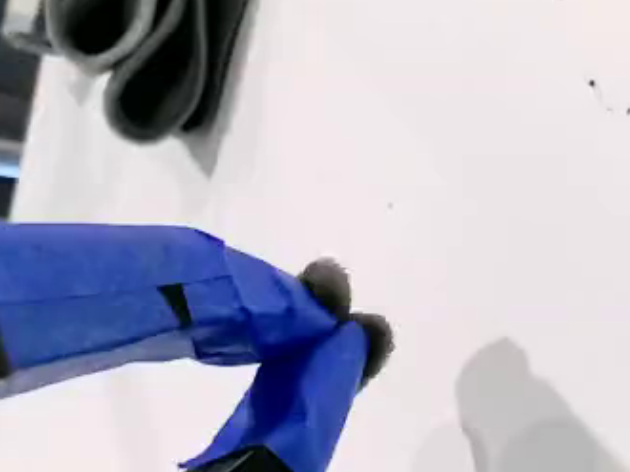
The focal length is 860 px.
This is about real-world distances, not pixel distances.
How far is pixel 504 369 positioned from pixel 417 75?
6.9 cm

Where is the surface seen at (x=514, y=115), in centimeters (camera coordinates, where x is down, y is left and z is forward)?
(-2.2, -3.6, 15.1)

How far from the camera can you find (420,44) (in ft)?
0.600

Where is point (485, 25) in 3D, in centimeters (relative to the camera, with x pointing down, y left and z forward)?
(-4.0, -3.3, 16.3)

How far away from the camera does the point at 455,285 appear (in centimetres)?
15.9

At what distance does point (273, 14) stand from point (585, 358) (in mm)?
162

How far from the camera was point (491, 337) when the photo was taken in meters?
0.148

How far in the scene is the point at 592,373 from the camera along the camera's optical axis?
12.6cm

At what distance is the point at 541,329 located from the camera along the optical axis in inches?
5.42

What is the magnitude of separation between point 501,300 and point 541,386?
0.018 metres

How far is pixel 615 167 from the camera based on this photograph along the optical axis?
0.129 metres

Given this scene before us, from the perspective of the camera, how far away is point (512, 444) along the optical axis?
139 millimetres

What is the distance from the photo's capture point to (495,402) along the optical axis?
144 millimetres

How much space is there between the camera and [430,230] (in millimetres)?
168

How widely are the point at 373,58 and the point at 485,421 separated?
0.303 feet

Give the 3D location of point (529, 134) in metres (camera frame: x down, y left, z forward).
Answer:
(-0.018, -0.037, 0.147)
